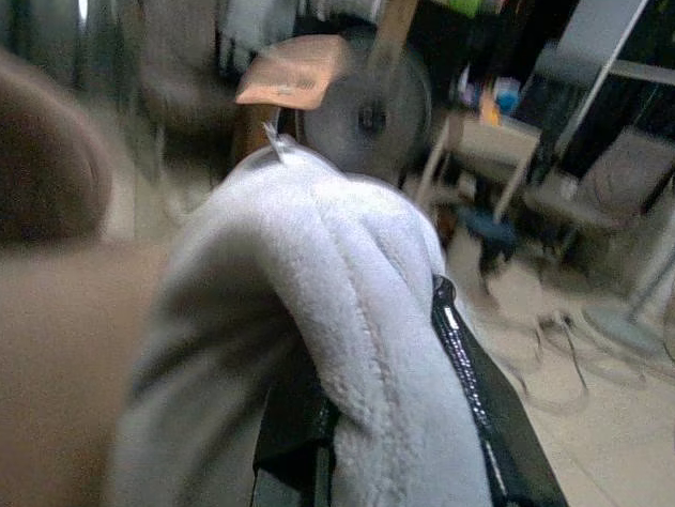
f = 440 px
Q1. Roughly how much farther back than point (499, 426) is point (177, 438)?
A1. 3.5 centimetres.

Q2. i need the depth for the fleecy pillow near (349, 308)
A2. 6.2 centimetres.

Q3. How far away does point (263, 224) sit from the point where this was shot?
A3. 7.4 centimetres.

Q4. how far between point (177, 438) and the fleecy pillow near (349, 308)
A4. 6.0 centimetres.

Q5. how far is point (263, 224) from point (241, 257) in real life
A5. 1.1 centimetres.

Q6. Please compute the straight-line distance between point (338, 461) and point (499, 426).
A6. 2.3 centimetres.

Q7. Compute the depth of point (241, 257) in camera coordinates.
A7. 8.1 centimetres.

